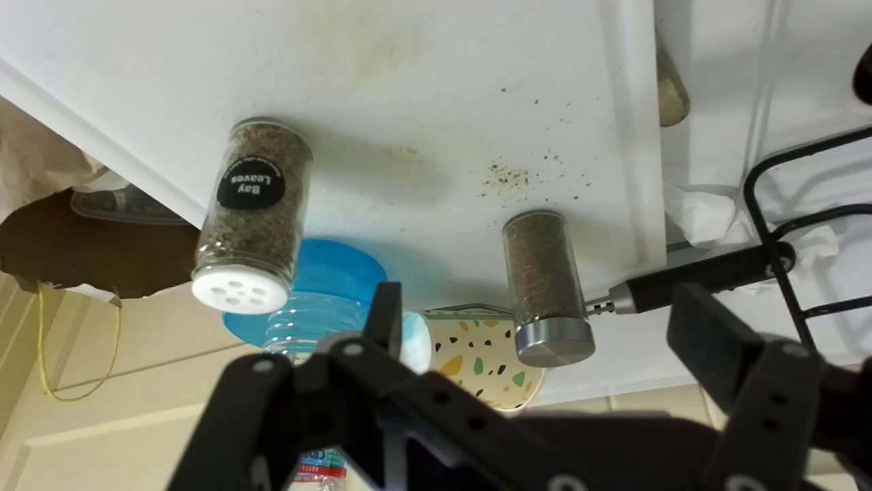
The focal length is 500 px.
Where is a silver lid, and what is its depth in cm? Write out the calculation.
Pixel: (555, 342)
Edges: (516, 349), (592, 335)
Size in the image = √((592 - 516)² + (349 - 335)²) = 77 px
Physical size ≈ 4.2 cm
Distance = focal length × physical size / size in the image = 500 × 4.2 / 77 = 27.3 cm
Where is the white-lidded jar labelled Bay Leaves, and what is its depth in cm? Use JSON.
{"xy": [255, 204], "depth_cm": 21.6}
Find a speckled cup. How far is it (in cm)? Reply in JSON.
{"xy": [477, 355], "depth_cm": 36.3}
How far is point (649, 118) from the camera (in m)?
0.259
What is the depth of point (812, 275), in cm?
39.3
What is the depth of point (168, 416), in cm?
90.4
